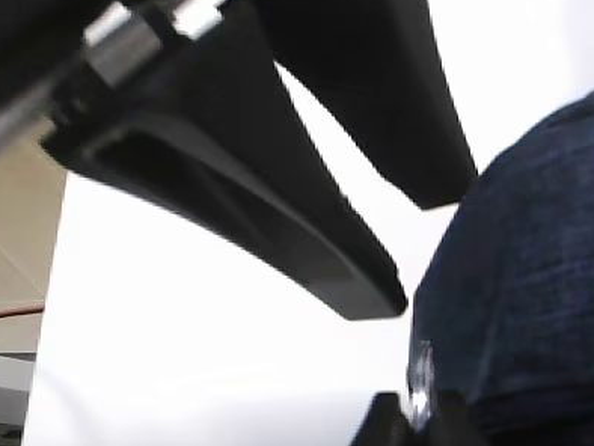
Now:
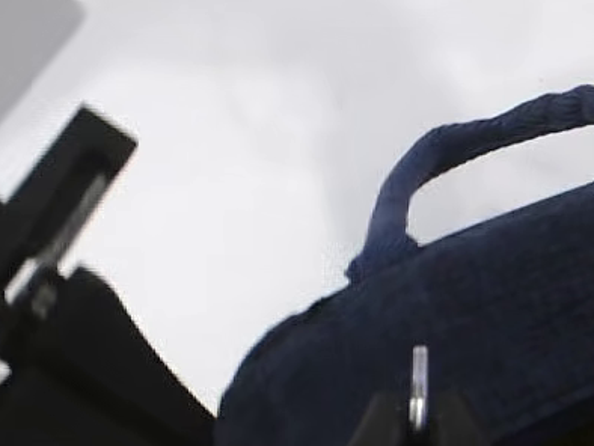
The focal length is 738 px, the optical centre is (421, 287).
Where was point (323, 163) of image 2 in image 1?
[570, 1]
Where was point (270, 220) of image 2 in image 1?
[499, 47]
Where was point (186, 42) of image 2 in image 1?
out of view
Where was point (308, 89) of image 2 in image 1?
out of view
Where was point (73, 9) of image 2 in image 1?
out of view
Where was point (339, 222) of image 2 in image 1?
[575, 69]
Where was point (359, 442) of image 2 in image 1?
on the gripper
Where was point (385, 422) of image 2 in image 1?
on the gripper
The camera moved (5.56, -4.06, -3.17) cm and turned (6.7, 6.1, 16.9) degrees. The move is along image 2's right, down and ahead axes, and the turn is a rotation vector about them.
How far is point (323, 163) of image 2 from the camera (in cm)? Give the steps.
Same point in image 1: (570, 1)
Lens distortion: small
Without the rotation = (570, 1) rotated by (-6.7, -6.1, -16.9) degrees = (414, 80)
Disparity in x = 414 − 323 = 91 px
Pixels from centre = 414 − 421 = -7 px
Depth = (focal length × move right − pixels from centre × move ahead) / disparity = (738 × 5.56 − (-7) × (-3.17)) / 91 = (4103.28 − 22.19) / 91 = 4081.09 / 91 = 44.8 cm
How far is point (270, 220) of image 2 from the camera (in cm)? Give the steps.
Same point in image 1: (499, 47)
Lens distortion: small
Without the rotation = (499, 47) rotated by (-6.7, -6.1, -16.9) degrees = (362, 138)
Disparity in x = 362 − 270 = 92 px
Pixels from centre = 362 − 421 = -59 px
Depth = (focal length × move right − pixels from centre × move ahead) / disparity = (738 × 5.56 − (-59) × (-3.17)) / 92 = (4103.28 − 187.03) / 92 = 3916.25 / 92 = 42.6 cm
